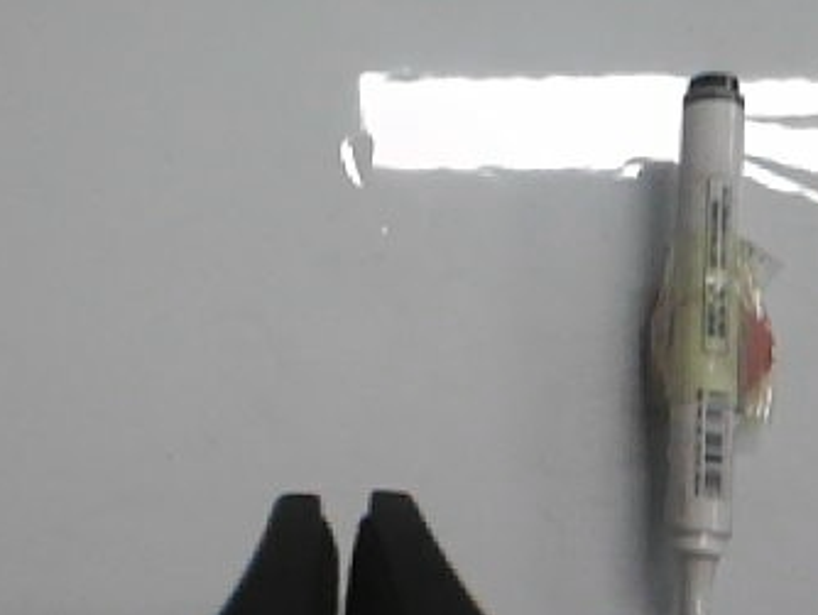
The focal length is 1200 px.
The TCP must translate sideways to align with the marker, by 8.8 cm to the right.
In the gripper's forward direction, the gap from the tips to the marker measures 16.5 cm.
